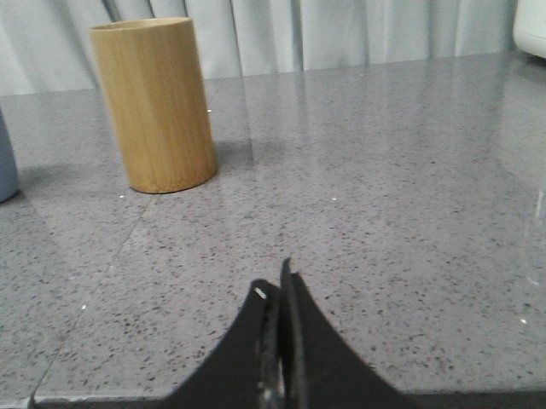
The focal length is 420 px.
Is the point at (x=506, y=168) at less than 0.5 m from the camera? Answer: Yes
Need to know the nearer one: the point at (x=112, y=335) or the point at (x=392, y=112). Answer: The point at (x=112, y=335)
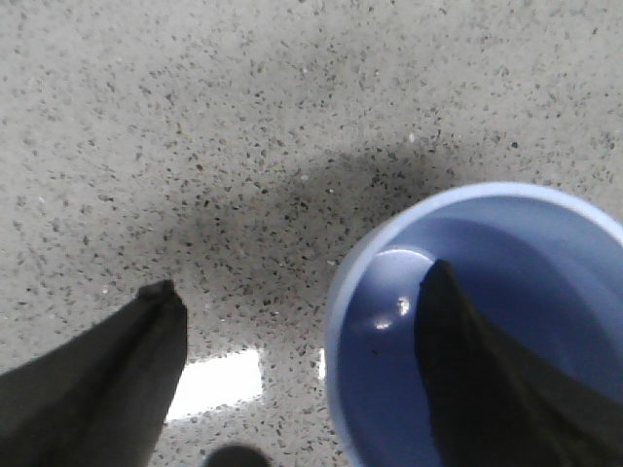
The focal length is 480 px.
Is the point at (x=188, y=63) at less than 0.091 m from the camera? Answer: No
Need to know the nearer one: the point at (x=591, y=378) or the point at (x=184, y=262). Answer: The point at (x=591, y=378)
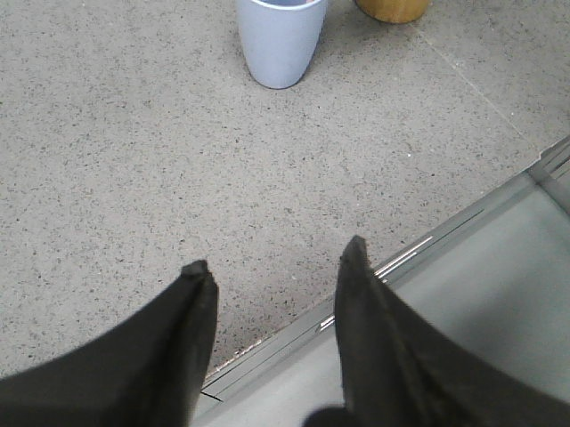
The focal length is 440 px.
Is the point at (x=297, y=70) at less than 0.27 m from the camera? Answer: No
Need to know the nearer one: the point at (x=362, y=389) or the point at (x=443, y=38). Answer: The point at (x=362, y=389)
